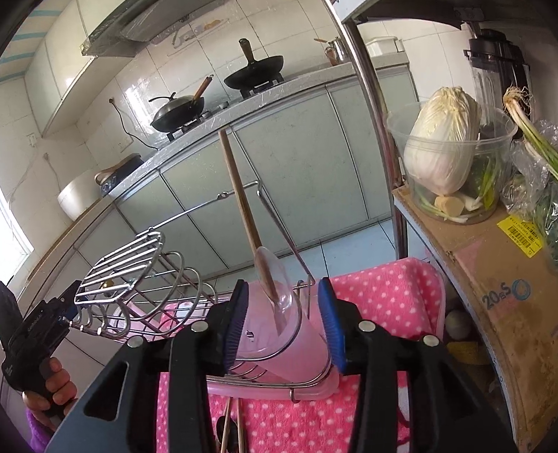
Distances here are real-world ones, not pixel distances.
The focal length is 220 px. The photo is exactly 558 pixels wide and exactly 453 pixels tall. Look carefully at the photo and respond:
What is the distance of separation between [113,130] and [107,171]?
650 millimetres

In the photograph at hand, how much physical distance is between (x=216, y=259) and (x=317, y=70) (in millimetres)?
1258

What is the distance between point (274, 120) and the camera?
77.2 centimetres

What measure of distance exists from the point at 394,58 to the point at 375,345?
0.97m

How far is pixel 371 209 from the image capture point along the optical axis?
999mm

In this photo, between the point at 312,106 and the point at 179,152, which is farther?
the point at 179,152

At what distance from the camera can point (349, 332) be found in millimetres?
75

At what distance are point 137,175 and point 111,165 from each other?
901mm

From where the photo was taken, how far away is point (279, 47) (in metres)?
1.00

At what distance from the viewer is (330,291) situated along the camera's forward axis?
10.6 cm

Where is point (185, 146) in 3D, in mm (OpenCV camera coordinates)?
(-384, -327, 811)

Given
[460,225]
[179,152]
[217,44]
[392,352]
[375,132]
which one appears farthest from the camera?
[217,44]

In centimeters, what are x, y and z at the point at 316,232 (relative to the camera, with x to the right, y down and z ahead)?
(18.2, 2.7, 107.6)

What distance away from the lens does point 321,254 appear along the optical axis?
109.0 cm

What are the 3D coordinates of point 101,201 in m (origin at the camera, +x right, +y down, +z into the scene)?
(-0.909, -0.131, 0.861)

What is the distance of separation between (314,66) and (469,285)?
1.35 metres

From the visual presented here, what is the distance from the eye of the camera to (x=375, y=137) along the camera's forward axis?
0.80 metres

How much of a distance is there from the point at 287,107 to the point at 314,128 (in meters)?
0.13

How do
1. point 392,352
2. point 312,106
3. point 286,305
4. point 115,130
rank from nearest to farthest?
point 392,352 < point 286,305 < point 312,106 < point 115,130

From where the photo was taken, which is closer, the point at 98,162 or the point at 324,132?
the point at 324,132

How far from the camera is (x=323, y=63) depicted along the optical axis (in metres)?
1.05

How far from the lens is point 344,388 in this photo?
203 millimetres

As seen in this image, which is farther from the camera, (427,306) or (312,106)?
(312,106)
